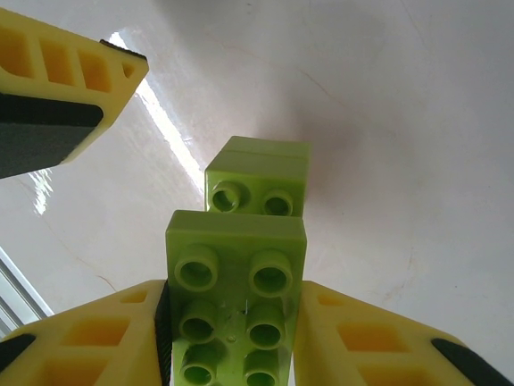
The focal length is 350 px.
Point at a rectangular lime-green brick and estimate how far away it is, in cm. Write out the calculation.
Pixel: (244, 182)
Opposite edges: (205, 179), (305, 188)
Apparent size = sqrt((305 - 205)^2 + (188 - 179)^2) = 100 px
Real size ≈ 3.1 cm
Distance from the camera = focal length * real size / apparent size = 350 * 3.1 / 100 = 10.8 cm
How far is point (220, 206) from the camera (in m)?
0.112
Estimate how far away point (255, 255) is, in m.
0.080
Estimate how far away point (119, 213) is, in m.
0.221
